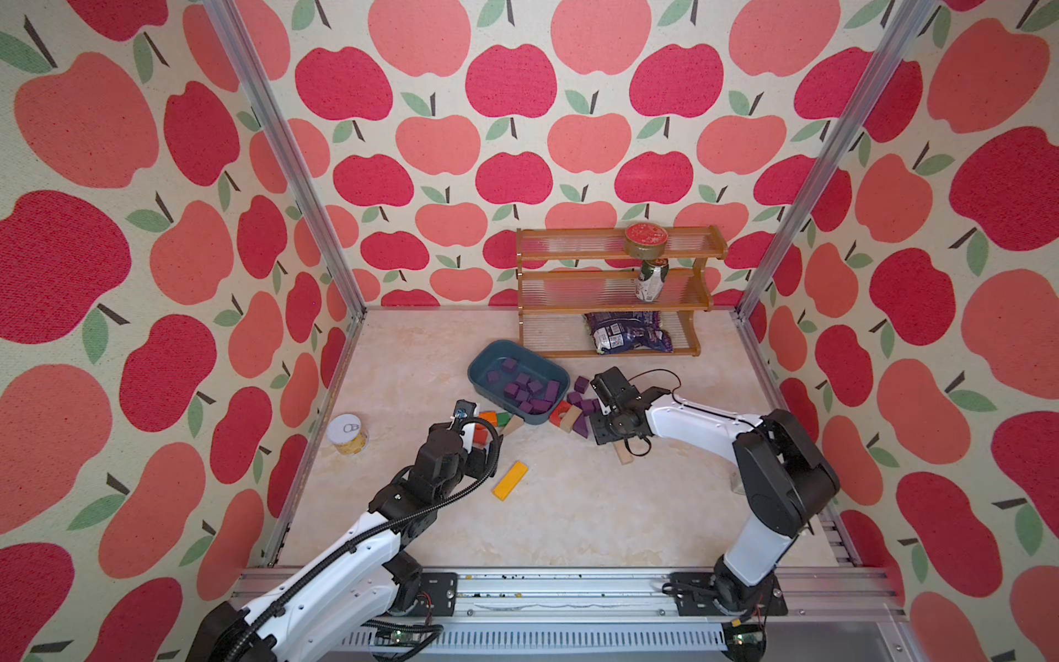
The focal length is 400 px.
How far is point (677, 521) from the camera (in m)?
0.85
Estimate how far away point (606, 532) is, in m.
0.83
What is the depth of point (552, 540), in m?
0.82
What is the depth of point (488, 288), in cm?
122.1
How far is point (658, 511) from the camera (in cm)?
85.5
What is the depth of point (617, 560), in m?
0.80
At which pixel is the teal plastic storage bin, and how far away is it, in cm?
(512, 378), 104.7 cm
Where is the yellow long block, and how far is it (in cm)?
(512, 478), 89.6 cm
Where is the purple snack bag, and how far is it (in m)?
(611, 331), 1.077 m
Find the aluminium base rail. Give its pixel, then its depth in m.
(476, 613), 0.750 m
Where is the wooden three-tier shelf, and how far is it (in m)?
(583, 292), 1.217 m
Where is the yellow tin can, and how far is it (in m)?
(347, 432), 0.908 m
